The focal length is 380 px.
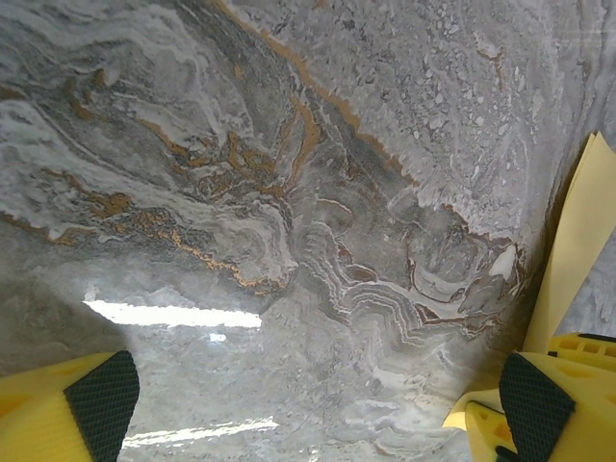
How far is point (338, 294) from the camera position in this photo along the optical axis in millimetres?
128

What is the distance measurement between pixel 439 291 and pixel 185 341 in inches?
4.22

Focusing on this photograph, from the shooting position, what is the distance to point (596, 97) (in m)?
0.173

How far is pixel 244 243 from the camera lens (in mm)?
101

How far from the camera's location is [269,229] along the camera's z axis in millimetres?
104

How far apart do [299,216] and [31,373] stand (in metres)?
0.071

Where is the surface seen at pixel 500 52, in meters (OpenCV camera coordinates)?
(0.063, -0.061, 0.126)

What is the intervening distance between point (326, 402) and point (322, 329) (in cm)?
3.8

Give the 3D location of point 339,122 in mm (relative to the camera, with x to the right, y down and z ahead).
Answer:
(7, -30, 103)

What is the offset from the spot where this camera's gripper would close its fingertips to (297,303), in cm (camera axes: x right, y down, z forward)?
(-0.6, -1.2, 2.7)

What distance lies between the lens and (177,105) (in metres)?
0.079

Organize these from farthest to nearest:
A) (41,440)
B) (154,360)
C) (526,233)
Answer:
(526,233) → (154,360) → (41,440)

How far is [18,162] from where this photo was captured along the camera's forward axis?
6.9cm

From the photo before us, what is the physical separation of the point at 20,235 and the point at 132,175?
0.024 meters

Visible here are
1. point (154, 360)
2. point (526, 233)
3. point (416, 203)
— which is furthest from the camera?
point (526, 233)

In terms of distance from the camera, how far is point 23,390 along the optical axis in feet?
0.234

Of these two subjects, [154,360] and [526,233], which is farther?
[526,233]

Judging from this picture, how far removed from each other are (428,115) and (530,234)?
0.350ft

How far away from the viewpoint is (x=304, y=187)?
0.105m

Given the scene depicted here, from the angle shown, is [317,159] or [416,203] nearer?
[317,159]

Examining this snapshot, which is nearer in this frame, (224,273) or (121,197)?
(121,197)

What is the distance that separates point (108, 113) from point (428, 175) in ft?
0.323

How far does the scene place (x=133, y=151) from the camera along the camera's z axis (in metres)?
0.078

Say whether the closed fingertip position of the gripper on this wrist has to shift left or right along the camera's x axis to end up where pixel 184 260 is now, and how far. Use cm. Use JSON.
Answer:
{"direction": "left", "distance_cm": 3.3}

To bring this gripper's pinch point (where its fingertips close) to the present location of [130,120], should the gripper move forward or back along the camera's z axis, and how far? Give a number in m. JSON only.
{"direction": "back", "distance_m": 0.017}

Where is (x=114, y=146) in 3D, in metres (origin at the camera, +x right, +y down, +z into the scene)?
(-0.040, -0.017, 0.076)

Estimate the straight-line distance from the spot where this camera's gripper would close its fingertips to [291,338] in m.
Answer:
0.032
